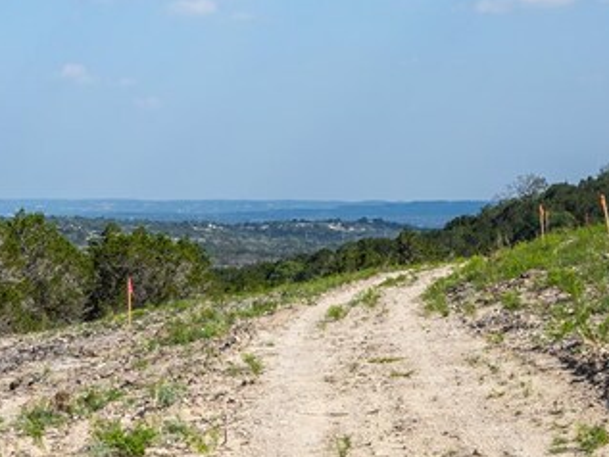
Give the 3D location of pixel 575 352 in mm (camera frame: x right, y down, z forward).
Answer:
(3705, 1706, 14743)

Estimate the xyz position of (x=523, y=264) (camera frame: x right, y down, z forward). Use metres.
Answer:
(5.26, 0.87, 25.89)

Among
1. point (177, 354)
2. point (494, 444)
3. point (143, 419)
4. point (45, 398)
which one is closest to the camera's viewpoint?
point (494, 444)

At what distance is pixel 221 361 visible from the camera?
58.5ft

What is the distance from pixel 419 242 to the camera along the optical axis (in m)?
71.5

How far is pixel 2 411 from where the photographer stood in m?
15.1

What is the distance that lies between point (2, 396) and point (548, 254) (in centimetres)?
1544

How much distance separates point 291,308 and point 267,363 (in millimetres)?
9729

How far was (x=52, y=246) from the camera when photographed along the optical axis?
53.1 m

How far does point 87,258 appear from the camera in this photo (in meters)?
57.3

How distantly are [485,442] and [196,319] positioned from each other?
50.9 feet

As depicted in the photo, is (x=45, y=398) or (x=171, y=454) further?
(x=45, y=398)

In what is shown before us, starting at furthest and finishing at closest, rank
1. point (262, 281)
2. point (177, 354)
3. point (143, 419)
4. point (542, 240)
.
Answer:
point (262, 281), point (542, 240), point (177, 354), point (143, 419)

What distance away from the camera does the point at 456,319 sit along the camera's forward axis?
2085 centimetres

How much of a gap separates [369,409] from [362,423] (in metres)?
0.72

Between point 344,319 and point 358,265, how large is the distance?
43.8 meters

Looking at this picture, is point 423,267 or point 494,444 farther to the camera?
point 423,267

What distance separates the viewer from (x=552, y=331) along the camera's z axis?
16684 mm

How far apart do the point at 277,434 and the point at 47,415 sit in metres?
3.81

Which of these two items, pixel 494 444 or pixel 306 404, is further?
pixel 306 404

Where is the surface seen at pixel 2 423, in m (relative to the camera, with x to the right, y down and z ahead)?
(-4.13, 2.67, 14.22)

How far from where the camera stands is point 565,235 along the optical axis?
32.4 metres

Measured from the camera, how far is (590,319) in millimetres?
16936
